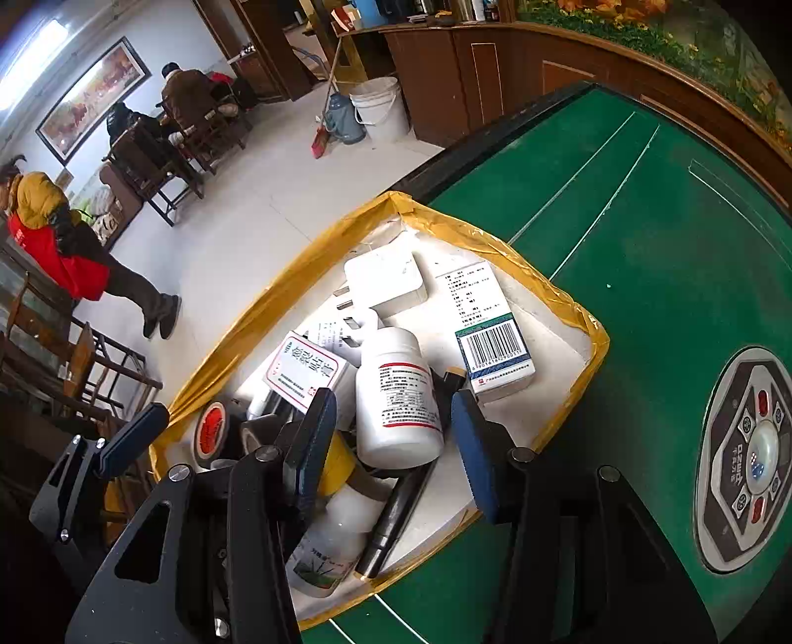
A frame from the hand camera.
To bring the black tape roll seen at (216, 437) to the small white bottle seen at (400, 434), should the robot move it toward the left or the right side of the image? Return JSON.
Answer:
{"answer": "right"}
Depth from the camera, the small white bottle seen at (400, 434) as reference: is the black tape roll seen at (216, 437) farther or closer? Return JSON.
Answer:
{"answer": "farther"}
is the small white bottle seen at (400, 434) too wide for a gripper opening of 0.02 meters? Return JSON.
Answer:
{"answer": true}
